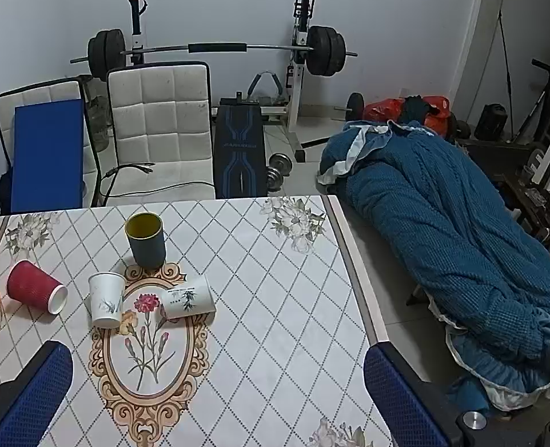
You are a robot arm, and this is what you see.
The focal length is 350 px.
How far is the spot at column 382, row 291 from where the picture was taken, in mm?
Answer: 1573 mm.
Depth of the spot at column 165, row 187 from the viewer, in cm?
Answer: Approximately 129 cm.
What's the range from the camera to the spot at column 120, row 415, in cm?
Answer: That's 46 cm.
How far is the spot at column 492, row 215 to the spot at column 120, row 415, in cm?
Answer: It's about 164 cm.
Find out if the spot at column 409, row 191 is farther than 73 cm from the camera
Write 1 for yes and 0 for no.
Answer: 1
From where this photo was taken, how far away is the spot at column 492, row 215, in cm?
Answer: About 143 cm from the camera.
